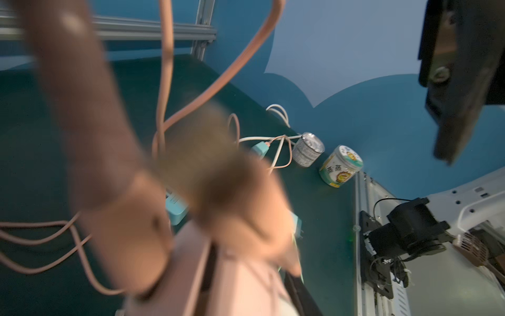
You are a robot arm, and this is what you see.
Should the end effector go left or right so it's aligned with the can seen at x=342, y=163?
right
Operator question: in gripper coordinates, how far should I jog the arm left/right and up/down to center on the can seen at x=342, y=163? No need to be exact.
right by 10in, down by 4in
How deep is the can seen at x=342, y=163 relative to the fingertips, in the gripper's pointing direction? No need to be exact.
14in
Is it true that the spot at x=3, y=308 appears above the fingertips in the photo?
no
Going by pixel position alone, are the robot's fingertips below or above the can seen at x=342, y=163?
below
